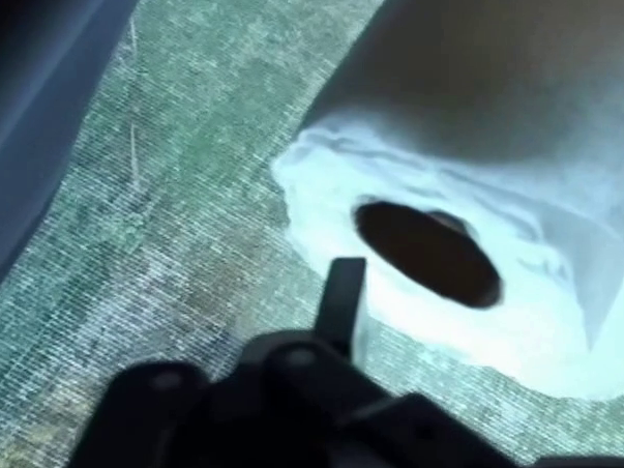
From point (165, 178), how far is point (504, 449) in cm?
16.8

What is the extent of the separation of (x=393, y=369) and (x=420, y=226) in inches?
5.18

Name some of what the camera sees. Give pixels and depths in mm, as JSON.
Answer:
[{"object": "roll", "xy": [604, 68], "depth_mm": 142}]

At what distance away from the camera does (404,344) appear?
0.967 ft

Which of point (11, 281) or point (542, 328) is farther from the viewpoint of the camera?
point (11, 281)

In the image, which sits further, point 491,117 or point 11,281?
point 11,281

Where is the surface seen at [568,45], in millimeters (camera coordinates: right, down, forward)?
(50, -37, 143)

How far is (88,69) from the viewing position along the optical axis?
6.66 inches

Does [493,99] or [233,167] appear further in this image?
[233,167]

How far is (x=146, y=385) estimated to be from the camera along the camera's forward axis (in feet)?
0.364

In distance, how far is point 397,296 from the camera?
187mm

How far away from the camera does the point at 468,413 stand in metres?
0.294

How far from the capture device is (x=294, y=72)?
1.067 feet

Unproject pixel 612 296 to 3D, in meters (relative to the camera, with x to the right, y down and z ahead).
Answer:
(0.062, 0.013, 0.150)

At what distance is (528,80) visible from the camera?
5.56 inches

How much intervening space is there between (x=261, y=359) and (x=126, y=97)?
211mm

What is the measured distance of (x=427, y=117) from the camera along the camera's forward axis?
0.466 feet
